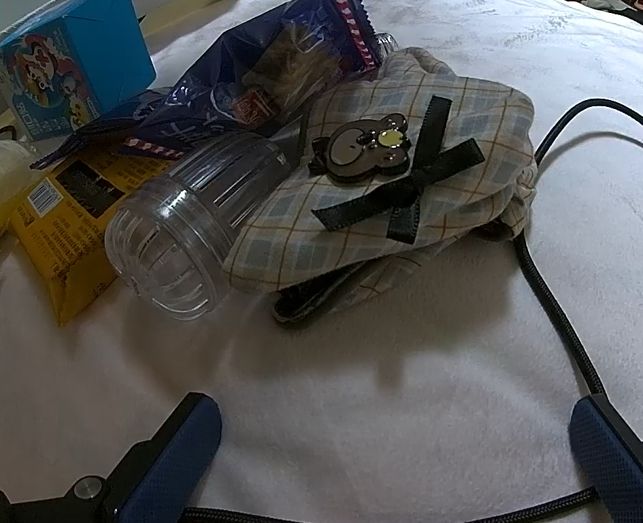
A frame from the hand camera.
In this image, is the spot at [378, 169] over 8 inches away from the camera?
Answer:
No.
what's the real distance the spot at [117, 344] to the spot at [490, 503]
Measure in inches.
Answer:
About 5.2 inches.
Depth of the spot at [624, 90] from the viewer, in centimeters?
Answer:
About 20.2 centimeters.
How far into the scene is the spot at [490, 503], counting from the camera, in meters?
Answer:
About 0.090 meters.
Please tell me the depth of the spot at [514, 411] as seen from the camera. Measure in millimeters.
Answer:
About 105 millimeters.
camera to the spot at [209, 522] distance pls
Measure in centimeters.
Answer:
About 9.8 centimeters.
